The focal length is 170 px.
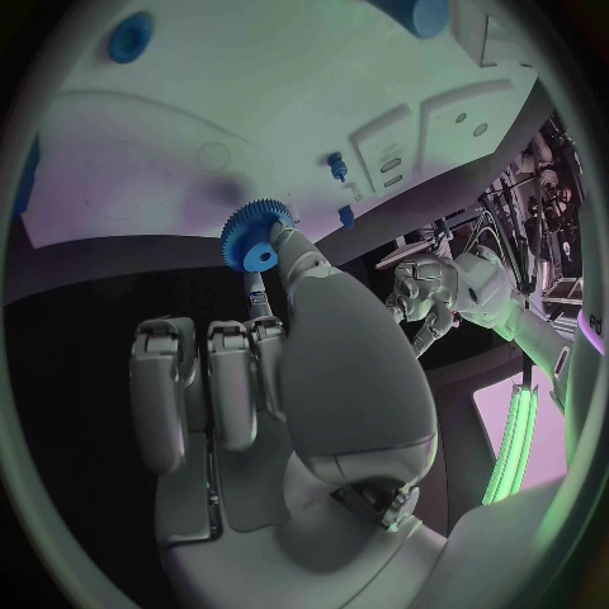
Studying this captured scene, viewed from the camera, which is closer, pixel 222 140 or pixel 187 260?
pixel 222 140

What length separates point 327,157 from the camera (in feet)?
0.43

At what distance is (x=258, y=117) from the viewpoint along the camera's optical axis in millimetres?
77

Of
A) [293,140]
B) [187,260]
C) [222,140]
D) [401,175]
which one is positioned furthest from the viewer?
[187,260]

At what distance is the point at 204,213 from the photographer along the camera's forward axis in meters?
0.14

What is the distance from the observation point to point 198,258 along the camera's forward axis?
0.22 metres

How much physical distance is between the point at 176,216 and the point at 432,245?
163.5 centimetres

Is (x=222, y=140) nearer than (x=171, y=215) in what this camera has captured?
Yes

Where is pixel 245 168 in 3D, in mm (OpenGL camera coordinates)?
(-42, 85, -113)

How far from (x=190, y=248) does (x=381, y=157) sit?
236 mm

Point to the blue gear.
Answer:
(255, 236)

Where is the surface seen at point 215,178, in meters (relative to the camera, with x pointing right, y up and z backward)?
(-0.065, 0.078, -0.108)

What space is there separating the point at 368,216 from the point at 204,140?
29.7 centimetres

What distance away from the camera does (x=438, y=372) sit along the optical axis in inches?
80.79

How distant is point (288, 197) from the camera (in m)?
0.17

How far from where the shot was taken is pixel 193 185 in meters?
0.10

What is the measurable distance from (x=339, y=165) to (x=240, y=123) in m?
0.09

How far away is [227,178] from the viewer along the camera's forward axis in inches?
4.50
